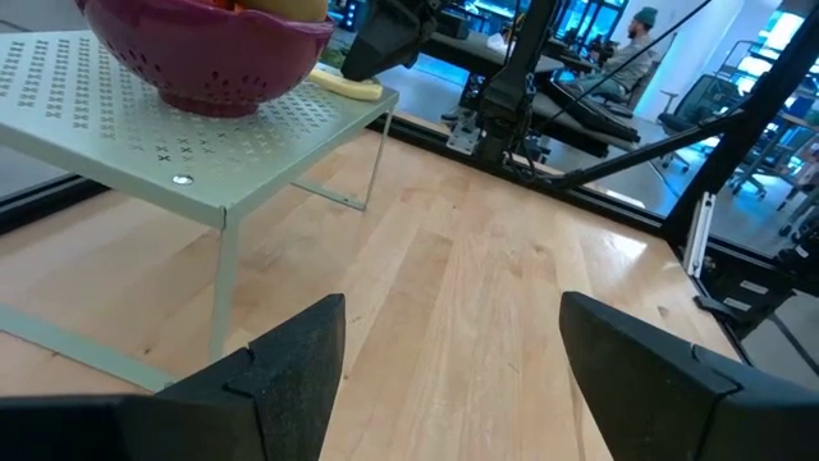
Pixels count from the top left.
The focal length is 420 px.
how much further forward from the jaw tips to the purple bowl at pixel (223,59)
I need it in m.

around 0.14 metres

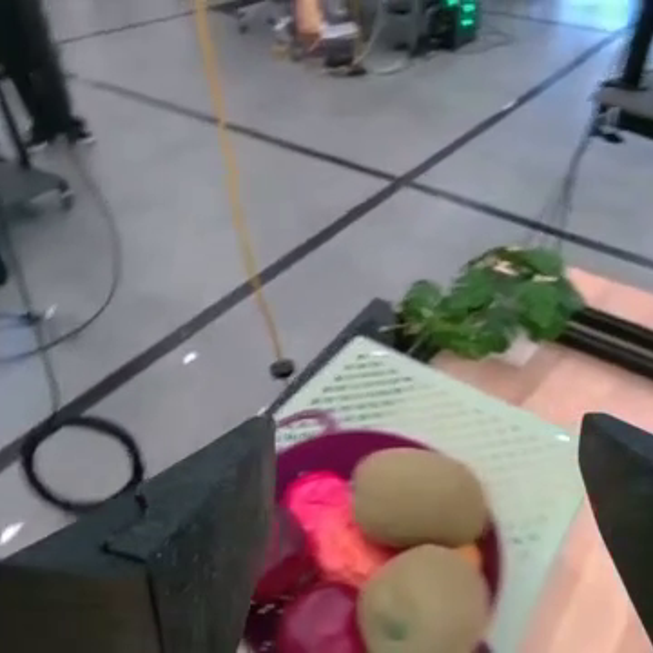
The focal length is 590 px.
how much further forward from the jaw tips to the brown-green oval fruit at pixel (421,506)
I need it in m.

around 0.14 metres

